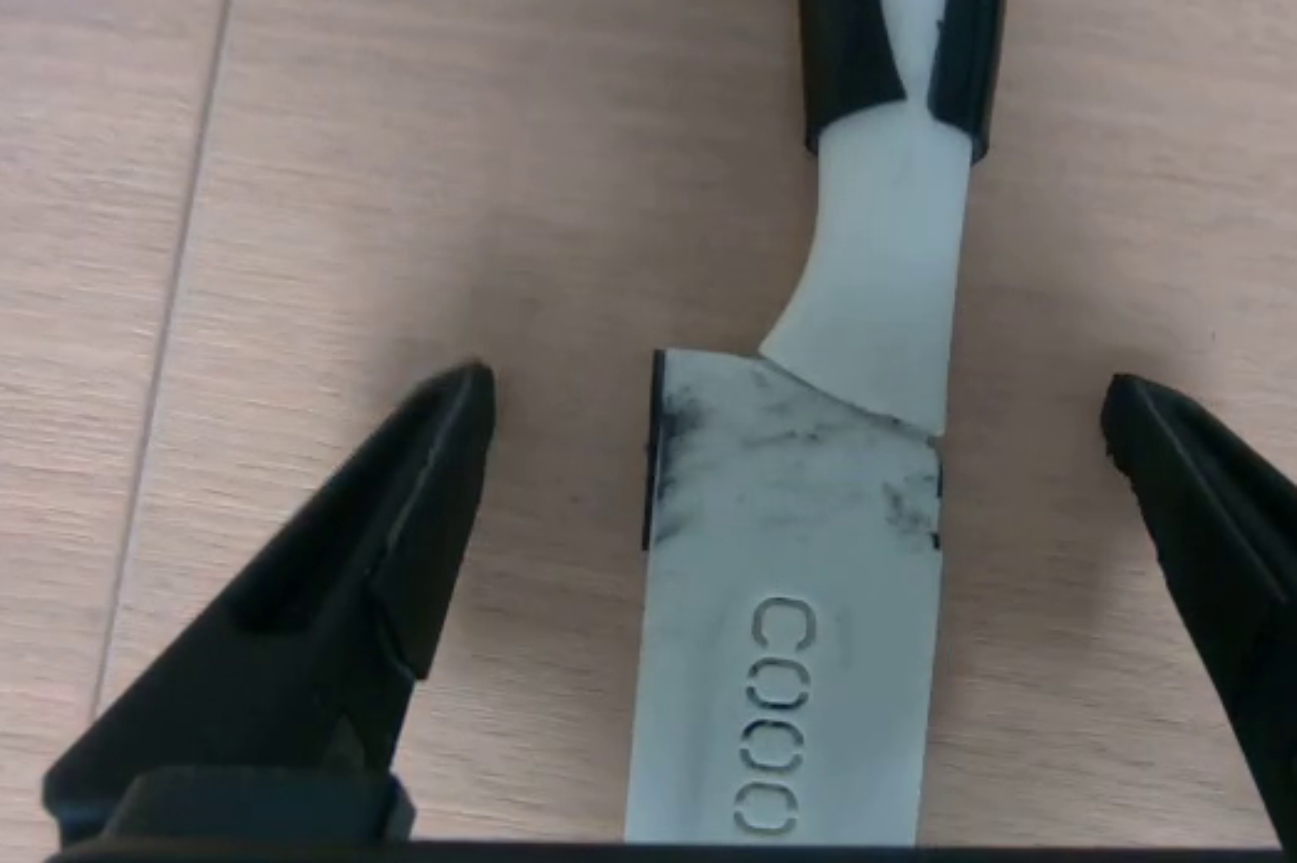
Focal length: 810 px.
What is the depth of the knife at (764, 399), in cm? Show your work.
Actual size ≈ 4.4 cm
Edges: (653, 388), (944, 419)
Apparent size = √((944 - 653)² + (419 - 388)²) = 293 px
Distance = focal length × actual size / apparent size = 810 × 4.4 / 293 = 12.2 cm
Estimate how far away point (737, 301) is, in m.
0.141
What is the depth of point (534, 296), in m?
0.141
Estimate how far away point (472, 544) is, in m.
0.136
